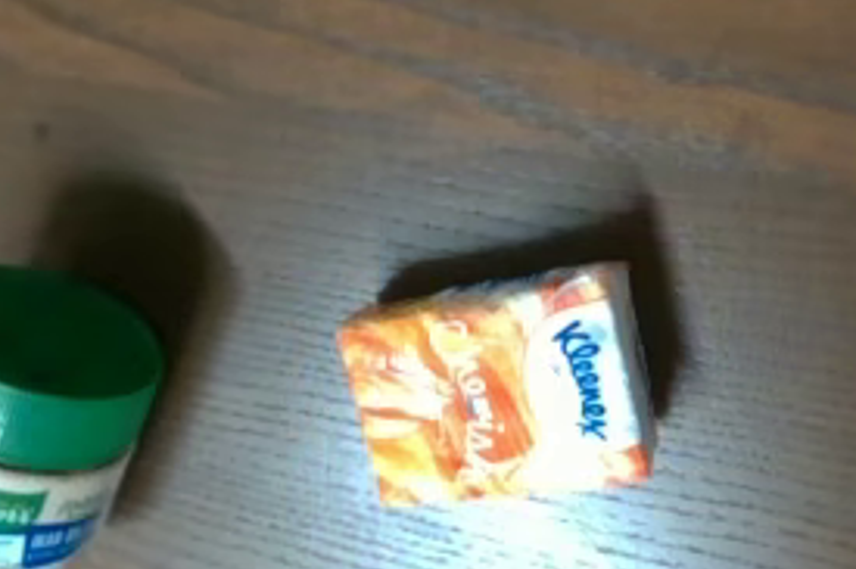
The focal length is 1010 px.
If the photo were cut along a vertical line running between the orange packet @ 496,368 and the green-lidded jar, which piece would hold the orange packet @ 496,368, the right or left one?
right
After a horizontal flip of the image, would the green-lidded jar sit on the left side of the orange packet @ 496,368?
no
